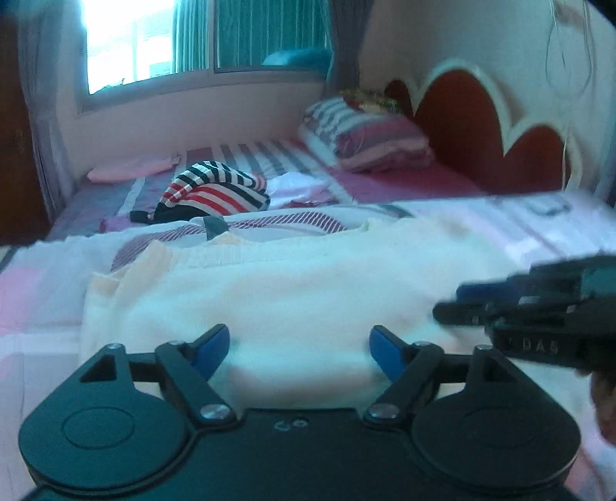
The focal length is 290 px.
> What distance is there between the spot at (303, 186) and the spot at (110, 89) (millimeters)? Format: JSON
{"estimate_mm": 1405}
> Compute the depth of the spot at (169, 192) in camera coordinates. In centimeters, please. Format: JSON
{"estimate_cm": 76.9}
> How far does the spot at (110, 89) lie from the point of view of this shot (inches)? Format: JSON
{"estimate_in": 47.4}
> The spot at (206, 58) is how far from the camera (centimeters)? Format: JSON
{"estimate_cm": 134.0}
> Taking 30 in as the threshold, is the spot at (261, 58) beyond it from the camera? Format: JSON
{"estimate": true}
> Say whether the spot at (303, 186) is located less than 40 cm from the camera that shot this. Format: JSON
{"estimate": false}
